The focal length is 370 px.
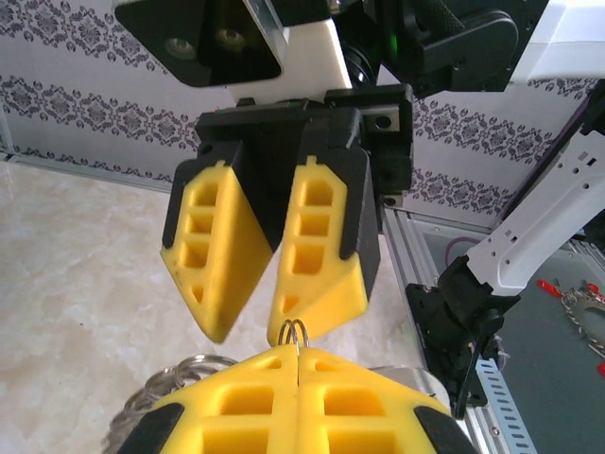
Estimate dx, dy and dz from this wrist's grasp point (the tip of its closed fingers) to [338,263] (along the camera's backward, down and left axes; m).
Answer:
(-0.023, -0.024, -0.013)

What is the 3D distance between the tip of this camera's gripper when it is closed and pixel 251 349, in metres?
0.398

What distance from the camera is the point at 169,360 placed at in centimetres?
43.2

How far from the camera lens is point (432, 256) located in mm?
713

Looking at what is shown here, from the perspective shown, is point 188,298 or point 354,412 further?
point 188,298

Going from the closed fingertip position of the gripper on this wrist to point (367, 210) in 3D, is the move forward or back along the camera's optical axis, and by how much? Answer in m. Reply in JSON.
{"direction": "forward", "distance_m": 0.032}

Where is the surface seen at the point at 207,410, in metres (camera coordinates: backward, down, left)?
(-0.064, 0.031, 0.015)

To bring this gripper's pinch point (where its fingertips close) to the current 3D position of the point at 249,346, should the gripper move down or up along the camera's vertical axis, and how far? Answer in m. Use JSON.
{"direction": "down", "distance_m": 0.114}

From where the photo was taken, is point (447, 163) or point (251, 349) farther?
point (447, 163)

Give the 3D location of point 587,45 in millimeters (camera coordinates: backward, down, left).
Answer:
(-231, -116, -183)

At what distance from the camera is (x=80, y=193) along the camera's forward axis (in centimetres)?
59.4

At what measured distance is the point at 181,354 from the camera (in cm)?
44.2

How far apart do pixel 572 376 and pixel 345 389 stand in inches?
26.90

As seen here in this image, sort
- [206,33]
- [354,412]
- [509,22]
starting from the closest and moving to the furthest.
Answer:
[354,412]
[206,33]
[509,22]

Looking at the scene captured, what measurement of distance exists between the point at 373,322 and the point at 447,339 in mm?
104

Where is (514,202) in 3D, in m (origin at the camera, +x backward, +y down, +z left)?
(-0.792, -0.058, -0.469)

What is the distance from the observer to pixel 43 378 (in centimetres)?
38.3

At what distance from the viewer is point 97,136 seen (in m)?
0.675

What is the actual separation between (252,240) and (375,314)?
0.447 metres

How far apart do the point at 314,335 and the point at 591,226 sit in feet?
4.329

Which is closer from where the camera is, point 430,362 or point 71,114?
point 430,362

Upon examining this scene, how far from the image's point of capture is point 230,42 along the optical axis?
0.119m

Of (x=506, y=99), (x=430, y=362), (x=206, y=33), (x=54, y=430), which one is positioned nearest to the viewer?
(x=206, y=33)

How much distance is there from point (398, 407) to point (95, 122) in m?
0.735

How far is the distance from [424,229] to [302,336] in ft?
2.308

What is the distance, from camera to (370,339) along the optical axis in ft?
1.739

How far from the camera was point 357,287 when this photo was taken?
0.122 m
